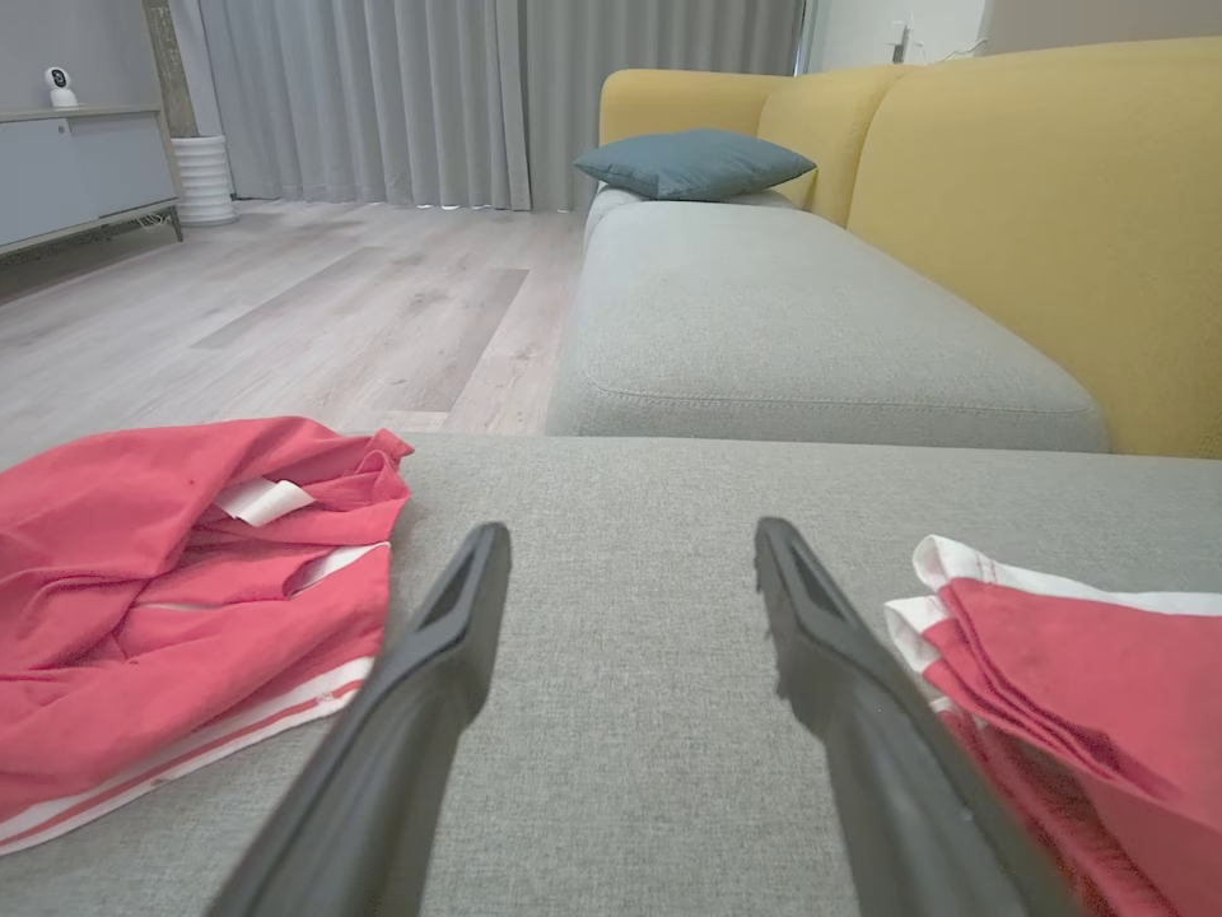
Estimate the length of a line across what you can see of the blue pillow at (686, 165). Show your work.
Real span ≈ 65.6 cm
Endpoints: (575, 165), (814, 165)
Span in the image = 814 − 575 = 239 px
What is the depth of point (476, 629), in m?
0.084
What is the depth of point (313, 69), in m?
3.169
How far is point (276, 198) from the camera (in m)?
3.492
